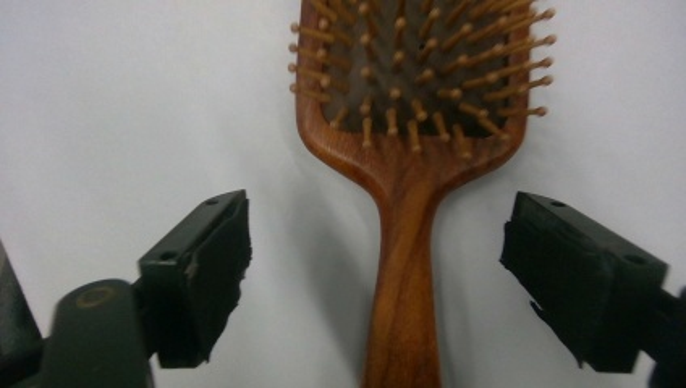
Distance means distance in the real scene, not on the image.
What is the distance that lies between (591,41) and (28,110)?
227 millimetres

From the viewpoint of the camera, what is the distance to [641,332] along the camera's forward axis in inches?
2.55

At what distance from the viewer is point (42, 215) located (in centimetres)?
13.7

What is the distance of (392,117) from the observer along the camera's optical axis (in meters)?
0.117

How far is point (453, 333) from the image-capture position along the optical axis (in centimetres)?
13.2

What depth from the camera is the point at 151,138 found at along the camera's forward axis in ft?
0.454

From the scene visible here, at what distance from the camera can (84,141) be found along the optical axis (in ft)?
0.454

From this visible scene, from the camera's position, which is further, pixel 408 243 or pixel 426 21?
pixel 408 243

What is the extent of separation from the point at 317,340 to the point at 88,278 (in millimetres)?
92

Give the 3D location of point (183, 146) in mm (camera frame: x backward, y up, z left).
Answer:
(-138, 19, 63)

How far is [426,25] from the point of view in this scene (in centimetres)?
9.6

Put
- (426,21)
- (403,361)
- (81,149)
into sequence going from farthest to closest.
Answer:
(81,149) → (403,361) → (426,21)

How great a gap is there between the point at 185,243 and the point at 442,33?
0.292 feet

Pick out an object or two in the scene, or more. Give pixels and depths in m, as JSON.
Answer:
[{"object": "handle", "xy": [405, 267], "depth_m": 0.121}]

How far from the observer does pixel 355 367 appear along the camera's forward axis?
132 millimetres

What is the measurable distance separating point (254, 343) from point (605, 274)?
0.115m

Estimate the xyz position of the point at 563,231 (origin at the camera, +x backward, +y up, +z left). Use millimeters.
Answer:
(-75, -8, -48)

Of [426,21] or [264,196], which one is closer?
[426,21]
